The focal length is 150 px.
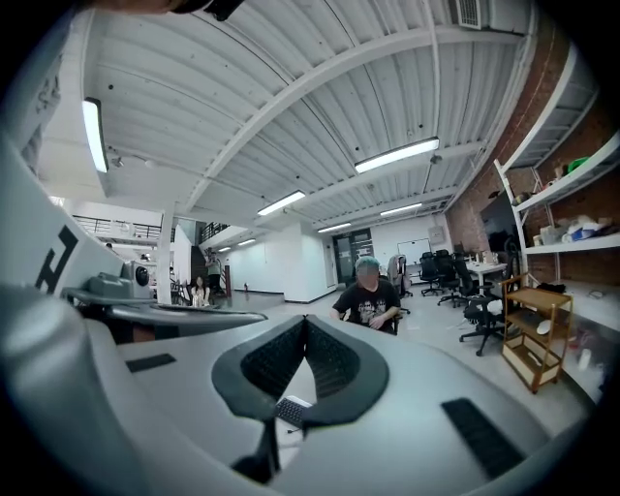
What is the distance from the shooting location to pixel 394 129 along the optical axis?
61.11 inches

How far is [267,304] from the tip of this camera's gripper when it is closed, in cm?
487.4

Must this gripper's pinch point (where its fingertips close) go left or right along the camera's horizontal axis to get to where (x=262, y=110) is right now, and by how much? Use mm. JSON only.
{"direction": "left", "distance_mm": 490}

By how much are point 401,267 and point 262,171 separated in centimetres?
324.8

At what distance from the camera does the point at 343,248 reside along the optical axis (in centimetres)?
541.7

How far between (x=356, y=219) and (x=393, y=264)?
8.320ft

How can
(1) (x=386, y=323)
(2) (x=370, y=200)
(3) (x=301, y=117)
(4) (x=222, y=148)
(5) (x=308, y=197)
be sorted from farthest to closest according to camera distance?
1. (2) (x=370, y=200)
2. (5) (x=308, y=197)
3. (4) (x=222, y=148)
4. (3) (x=301, y=117)
5. (1) (x=386, y=323)

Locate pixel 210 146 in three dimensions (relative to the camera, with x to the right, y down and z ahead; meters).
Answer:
(-1.351, -1.335, 1.560)

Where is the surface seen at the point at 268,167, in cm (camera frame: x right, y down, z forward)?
(-67.7, -129.5, 225.3)

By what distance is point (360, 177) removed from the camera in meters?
2.645

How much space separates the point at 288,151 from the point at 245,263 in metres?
5.353

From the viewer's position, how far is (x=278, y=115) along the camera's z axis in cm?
135.8

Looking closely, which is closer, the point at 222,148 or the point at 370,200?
the point at 222,148

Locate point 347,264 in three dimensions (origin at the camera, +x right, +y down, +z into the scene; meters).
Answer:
(1.427, 0.792, 5.292)

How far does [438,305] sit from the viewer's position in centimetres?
240.8

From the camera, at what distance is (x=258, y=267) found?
5.825m

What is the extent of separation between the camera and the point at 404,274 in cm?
261.0

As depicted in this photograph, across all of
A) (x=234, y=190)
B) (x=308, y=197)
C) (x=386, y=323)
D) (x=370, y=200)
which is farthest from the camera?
(x=370, y=200)

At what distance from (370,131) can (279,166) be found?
4.972ft

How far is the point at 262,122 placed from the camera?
1232 mm

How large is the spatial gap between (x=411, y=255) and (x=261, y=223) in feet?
16.681

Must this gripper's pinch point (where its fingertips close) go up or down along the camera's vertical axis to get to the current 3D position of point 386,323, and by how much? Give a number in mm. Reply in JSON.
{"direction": "down", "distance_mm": 693}

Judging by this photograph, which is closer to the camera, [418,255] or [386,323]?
[386,323]

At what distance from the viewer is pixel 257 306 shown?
409.8 centimetres

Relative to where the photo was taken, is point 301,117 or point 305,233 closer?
point 301,117

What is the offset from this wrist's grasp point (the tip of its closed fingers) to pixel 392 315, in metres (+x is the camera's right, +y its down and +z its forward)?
(0.761, 0.592, 1.022)

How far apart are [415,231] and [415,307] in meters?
2.853
